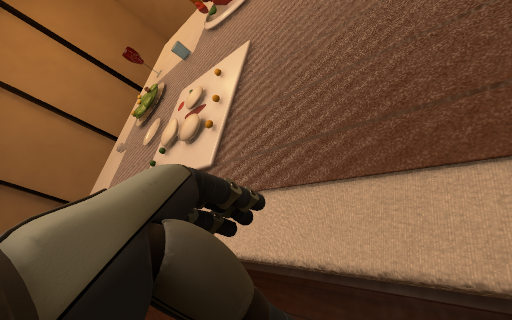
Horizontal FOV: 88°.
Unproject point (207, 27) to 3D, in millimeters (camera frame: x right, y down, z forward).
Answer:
(-295, -805, 1621)

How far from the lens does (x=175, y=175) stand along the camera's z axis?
0.11 m

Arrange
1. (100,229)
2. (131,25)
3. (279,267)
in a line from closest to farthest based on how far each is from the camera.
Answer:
(100,229)
(279,267)
(131,25)

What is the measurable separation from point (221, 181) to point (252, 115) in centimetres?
66.1

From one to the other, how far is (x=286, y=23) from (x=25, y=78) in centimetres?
372.6

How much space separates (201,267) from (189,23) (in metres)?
2.64

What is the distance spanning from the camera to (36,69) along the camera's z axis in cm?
330.0

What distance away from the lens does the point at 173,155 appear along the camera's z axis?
106.9cm

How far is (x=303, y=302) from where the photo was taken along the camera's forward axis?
4.092ft

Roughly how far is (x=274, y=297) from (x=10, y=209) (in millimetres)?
3182

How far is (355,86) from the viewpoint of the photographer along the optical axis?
537mm

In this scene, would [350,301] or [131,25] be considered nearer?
[350,301]

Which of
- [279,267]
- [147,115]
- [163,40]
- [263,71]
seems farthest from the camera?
[163,40]

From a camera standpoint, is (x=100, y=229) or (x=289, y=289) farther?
(x=289, y=289)

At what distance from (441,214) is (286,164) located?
30.3cm

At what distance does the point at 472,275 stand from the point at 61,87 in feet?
14.17

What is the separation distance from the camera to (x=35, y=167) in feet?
10.25

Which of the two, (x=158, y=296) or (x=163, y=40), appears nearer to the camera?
(x=158, y=296)

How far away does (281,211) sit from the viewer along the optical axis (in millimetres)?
543

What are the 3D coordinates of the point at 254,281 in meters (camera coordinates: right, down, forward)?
(-0.009, 0.691, 1.517)

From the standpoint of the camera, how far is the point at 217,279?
0.252 feet

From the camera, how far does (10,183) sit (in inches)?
113.64

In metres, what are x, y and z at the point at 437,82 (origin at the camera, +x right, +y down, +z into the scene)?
(0.282, -0.120, 0.414)
